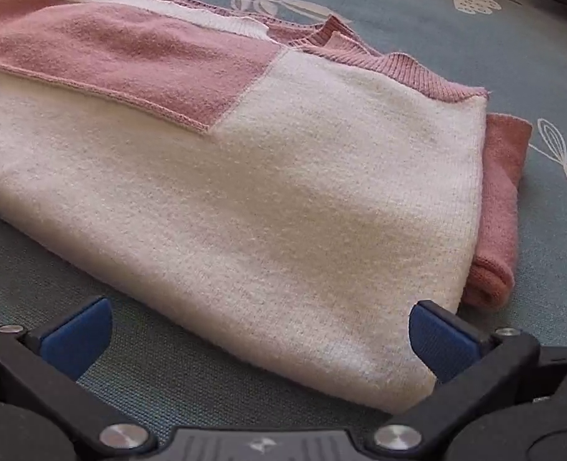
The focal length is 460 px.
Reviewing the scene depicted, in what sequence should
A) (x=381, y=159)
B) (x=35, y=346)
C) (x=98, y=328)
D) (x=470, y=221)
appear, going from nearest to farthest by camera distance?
(x=35, y=346) → (x=98, y=328) → (x=470, y=221) → (x=381, y=159)

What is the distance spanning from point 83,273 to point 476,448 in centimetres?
17.6

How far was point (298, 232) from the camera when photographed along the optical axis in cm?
20.0

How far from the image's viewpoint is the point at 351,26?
0.388 meters

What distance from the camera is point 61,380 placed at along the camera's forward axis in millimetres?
71

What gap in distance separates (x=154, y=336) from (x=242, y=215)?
65 millimetres

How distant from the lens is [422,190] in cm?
21.6

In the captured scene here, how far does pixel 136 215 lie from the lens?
7.77 inches

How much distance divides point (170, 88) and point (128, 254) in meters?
0.107

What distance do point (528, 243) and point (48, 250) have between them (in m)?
0.254

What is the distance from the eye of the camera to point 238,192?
8.28 inches

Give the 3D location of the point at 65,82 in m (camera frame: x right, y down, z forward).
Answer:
(-0.129, -0.086, 0.243)

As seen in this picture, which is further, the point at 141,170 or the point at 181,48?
the point at 181,48

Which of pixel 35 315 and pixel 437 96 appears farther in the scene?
pixel 437 96

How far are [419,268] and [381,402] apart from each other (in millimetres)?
56

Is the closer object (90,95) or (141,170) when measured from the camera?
(141,170)

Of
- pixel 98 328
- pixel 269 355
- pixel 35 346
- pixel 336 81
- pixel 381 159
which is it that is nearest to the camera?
pixel 35 346

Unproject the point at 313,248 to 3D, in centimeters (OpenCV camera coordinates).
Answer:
(1.3, 0.8, 19.6)

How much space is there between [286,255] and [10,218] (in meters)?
0.130

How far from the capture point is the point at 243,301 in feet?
0.587

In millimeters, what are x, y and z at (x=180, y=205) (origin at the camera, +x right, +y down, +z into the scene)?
(-46, -11, 204)

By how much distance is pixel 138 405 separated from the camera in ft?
0.513

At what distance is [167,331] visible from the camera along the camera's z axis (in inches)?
7.00
